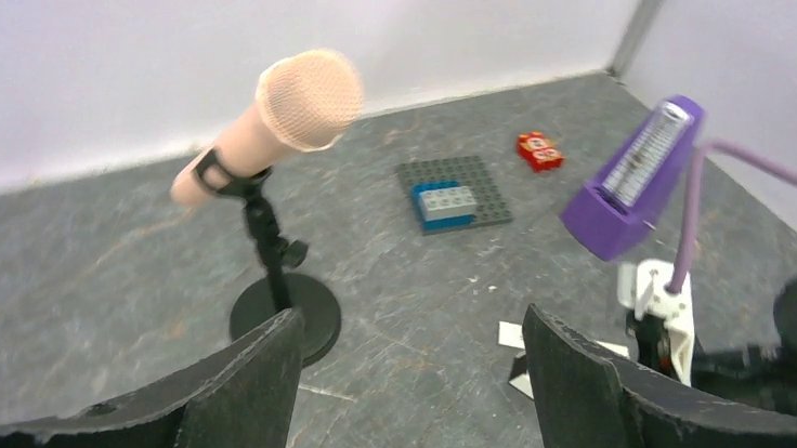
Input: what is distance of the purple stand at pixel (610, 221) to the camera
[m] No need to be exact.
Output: ~0.59 metres
